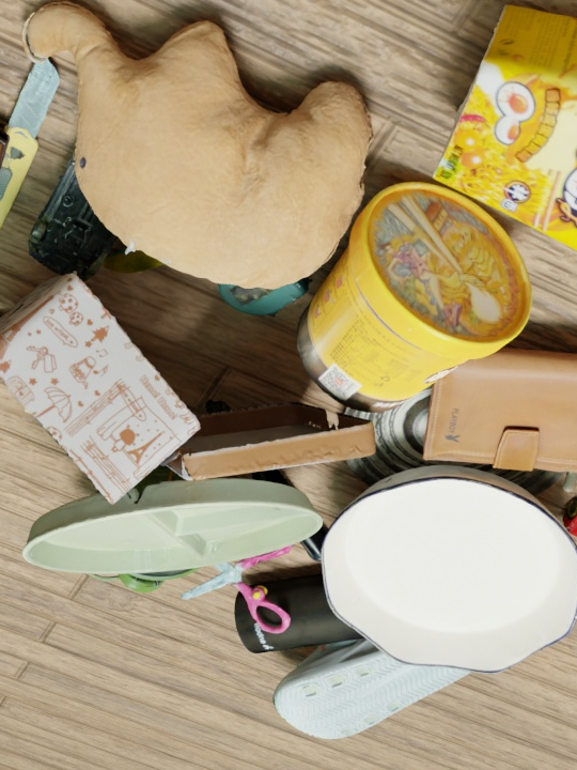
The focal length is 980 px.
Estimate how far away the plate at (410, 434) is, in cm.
76.5
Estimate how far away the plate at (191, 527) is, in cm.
75.2
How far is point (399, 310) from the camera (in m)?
0.572
